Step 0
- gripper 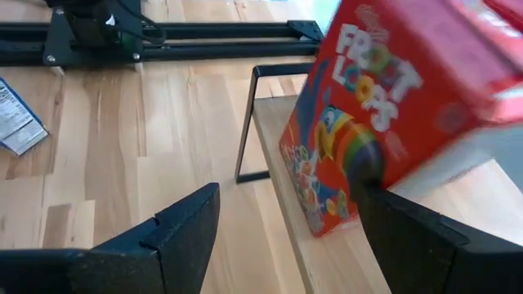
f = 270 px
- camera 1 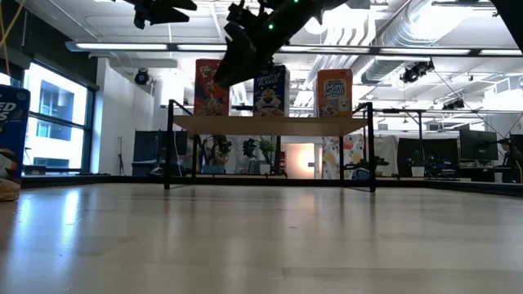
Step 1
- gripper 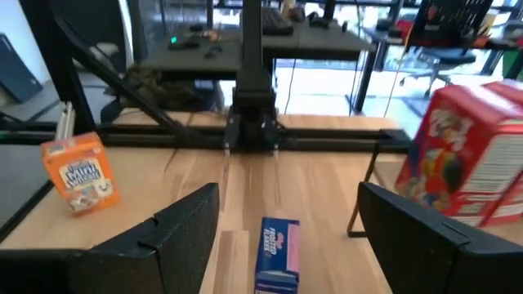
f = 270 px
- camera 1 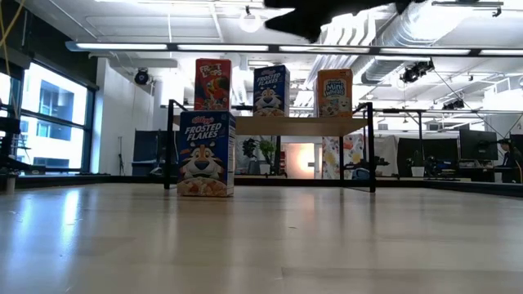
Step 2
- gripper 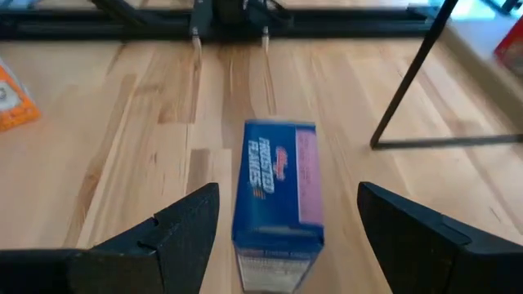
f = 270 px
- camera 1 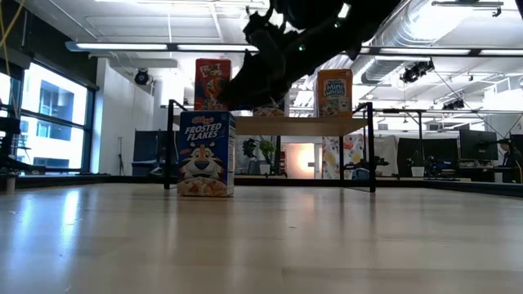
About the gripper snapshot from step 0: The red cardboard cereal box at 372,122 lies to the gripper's right.
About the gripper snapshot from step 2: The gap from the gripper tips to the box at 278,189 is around 0.6 in.
